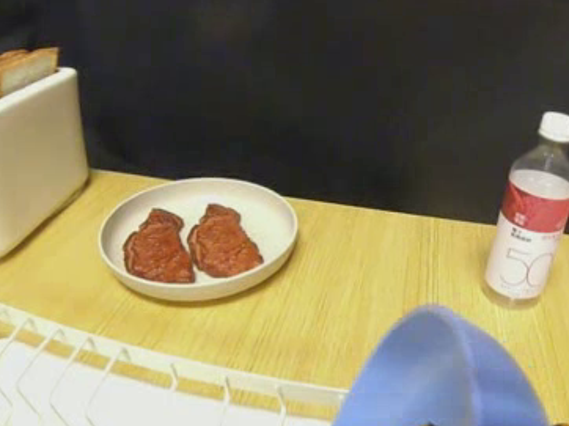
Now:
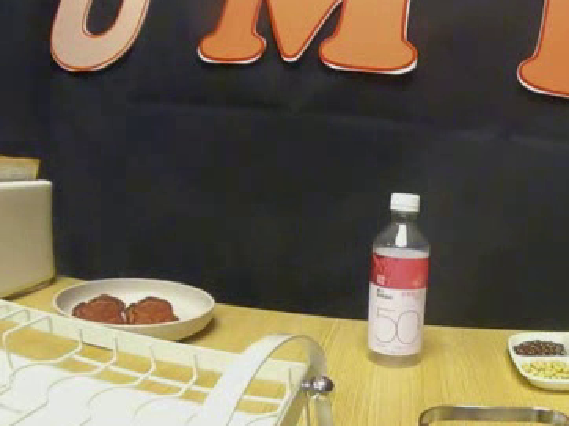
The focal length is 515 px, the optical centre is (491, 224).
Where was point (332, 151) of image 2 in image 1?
[437, 22]
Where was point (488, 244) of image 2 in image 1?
out of view
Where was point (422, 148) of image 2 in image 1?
[548, 23]
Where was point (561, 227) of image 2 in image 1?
out of view
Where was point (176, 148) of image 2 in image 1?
[235, 11]
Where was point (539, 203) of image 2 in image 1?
out of view
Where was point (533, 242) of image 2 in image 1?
out of view
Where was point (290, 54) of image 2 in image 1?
out of view
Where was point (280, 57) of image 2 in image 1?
out of view
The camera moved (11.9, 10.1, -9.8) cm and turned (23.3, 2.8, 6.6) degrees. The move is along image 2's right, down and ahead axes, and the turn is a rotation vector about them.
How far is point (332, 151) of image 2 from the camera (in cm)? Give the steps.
Match in image 1: (437, 22)
Lens distortion: too large to triangulate
Estimated depth ≈ 70.7 cm
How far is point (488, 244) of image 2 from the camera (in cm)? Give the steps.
Match in image 1: out of view, so can't triangulate
Estimated depth ≈ 74.3 cm
